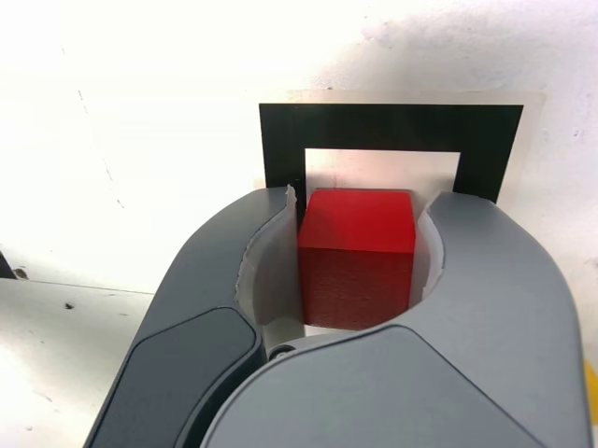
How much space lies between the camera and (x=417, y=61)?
0.127 metres

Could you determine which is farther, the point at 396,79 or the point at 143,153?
the point at 143,153

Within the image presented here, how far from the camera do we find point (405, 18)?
0.121 meters

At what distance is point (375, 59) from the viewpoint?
0.129 m

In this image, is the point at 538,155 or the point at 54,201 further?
the point at 54,201

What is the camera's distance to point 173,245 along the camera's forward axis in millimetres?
191

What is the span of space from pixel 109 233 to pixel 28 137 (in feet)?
0.192

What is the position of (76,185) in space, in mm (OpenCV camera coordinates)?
(-110, -20, 181)

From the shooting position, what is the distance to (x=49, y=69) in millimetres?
152

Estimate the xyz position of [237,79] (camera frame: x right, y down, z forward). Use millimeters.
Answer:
(-23, -56, 141)

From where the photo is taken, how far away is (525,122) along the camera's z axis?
0.131 metres

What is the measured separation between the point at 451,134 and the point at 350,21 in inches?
2.19

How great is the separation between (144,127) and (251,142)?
0.159ft

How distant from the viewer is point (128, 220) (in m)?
0.188

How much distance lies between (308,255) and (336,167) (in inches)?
1.84

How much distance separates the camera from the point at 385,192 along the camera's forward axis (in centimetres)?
14.9

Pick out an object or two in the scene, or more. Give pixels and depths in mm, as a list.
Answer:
- red cube [357,258]: 120 mm

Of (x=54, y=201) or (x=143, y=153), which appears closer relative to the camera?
(x=143, y=153)
